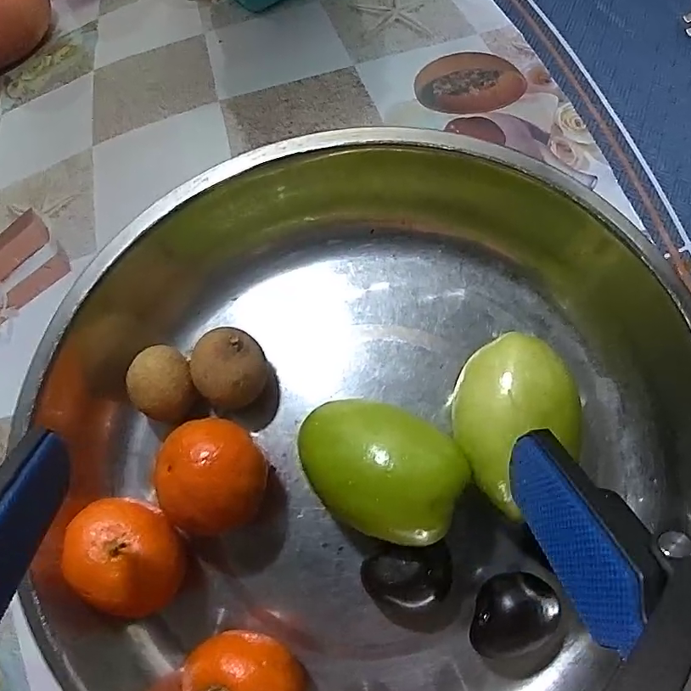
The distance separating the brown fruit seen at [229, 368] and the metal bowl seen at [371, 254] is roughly 7 cm.
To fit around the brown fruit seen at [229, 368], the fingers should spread 3 cm.
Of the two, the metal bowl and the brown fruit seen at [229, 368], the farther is the metal bowl.
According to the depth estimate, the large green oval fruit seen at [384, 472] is 12 cm from the camera.
